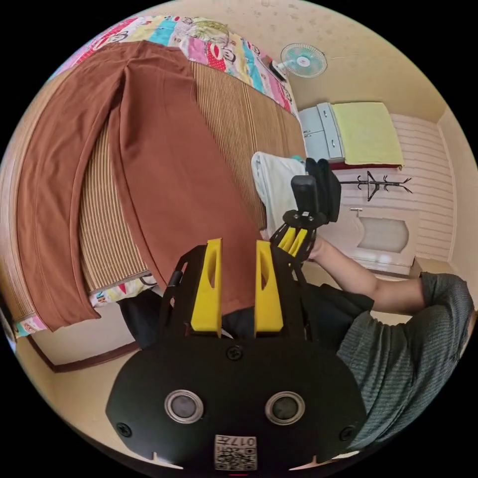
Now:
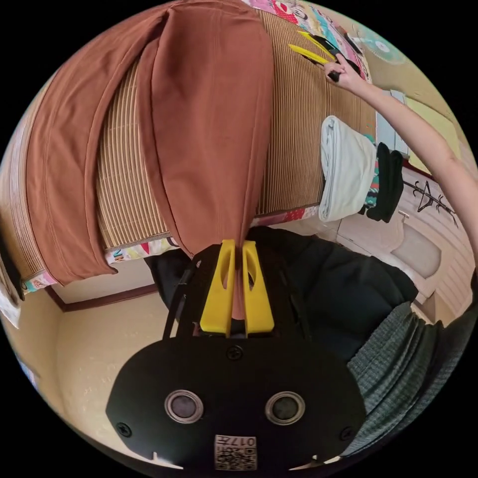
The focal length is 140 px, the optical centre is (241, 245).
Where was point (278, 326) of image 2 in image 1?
on the gripper
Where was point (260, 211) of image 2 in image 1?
hidden
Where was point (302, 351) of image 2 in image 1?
on the gripper
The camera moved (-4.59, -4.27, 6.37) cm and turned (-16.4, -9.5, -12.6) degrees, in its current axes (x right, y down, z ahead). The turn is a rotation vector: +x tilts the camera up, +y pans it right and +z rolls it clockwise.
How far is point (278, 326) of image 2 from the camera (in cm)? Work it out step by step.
Match in image 1: it moves with the camera, so can't triangulate
Depth ≈ 6.2 cm
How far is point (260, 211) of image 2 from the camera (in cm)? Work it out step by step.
Match in image 1: hidden, so can't triangulate
Depth ≈ 29.5 cm
